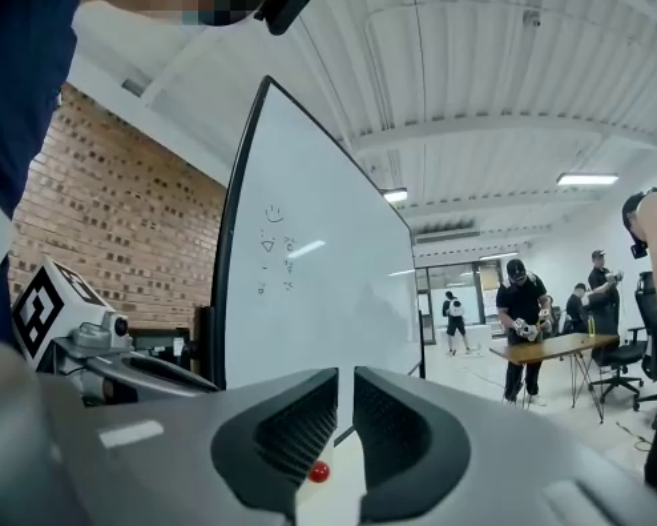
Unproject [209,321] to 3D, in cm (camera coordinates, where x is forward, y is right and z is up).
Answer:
(23.9, -15.6, -7.4)

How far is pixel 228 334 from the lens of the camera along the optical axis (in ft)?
0.860

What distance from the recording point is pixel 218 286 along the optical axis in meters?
0.260

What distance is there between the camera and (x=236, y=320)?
0.278m

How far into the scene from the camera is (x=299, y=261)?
16.22 inches

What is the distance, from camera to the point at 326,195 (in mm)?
527

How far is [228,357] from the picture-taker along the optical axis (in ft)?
0.833

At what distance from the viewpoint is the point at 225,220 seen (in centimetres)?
29.1

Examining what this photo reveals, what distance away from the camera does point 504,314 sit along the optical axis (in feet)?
4.532

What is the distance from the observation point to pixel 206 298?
1.955 meters

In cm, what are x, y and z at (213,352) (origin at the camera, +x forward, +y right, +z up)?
(23.3, -15.2, -11.3)
